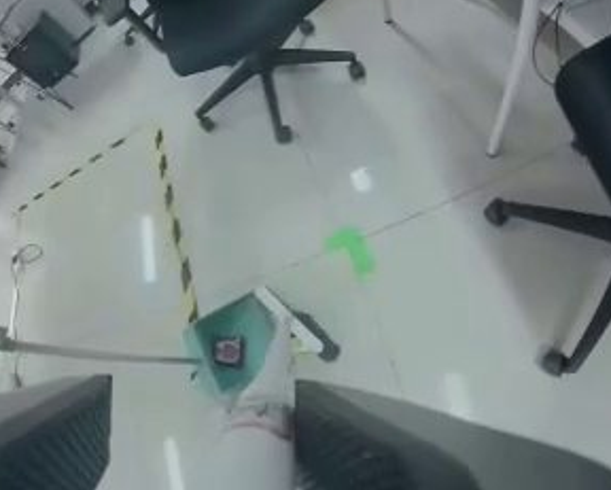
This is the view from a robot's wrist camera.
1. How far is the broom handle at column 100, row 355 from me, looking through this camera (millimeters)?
It's about 516 millimeters away.
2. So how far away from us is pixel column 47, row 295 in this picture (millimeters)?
1211 millimeters, roughly.
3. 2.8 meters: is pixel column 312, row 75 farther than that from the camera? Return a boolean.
False
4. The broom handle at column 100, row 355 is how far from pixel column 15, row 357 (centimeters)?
Best guess: 126.4 centimeters.
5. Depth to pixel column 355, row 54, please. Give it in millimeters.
1212 millimeters.
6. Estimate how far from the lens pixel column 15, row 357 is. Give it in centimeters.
The camera is 113.9 centimeters from pixel column 15, row 357.
